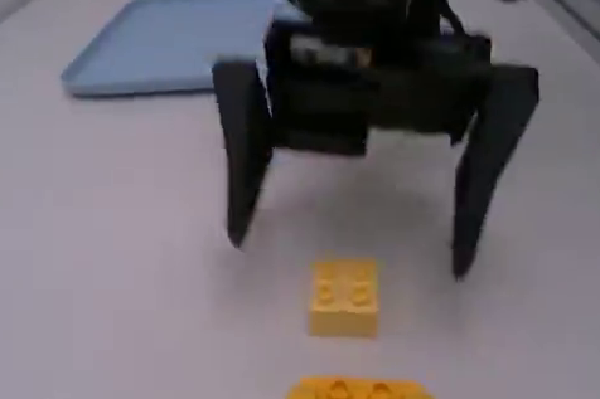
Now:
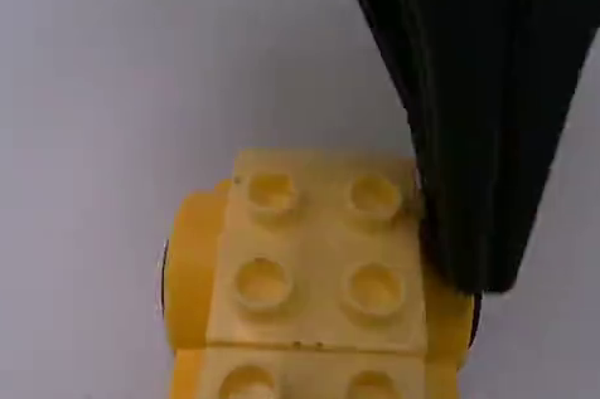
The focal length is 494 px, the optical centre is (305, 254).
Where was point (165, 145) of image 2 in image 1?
[256, 351]
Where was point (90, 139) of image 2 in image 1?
[209, 348]
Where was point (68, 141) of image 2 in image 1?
[196, 350]
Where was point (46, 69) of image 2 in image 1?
[175, 300]
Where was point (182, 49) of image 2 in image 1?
[259, 284]
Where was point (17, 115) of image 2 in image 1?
[161, 332]
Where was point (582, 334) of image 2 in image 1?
out of view
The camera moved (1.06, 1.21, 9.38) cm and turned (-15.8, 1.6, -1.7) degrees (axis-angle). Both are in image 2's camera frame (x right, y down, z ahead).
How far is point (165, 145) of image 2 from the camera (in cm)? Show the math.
Match in image 1: (256, 351)
Lens distortion: small
With the camera's turn undone = (256, 351) rotated by (15.8, -1.6, 1.7) degrees = (242, 212)
Parallax in x = 242 - 165 = 77 px
Pixels from centre = 242 - 305 = -63 px
Depth = (focal length * move right - pixels from centre * move ahead) / parallax = (494 * 1.06 - (-63) * 9.38) / 77 = (523.64 - (-590.94)) / 77 = 1114.58 / 77 = 14.5 cm
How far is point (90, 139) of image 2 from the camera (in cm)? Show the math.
Match in image 1: (209, 348)
Lens distortion: small
With the camera's turn undone = (209, 348) rotated by (15.8, -1.6, 1.7) degrees = (195, 208)
Parallax in x = 195 - 90 = 105 px
Pixels from centre = 195 - 305 = -110 px
Depth = (focal length * move right - pixels from centre * move ahead) / parallax = (494 * 1.06 - (-110) * 9.38) / 105 = (523.64 - (-1031.8)) / 105 = 1555.44 / 105 = 14.8 cm
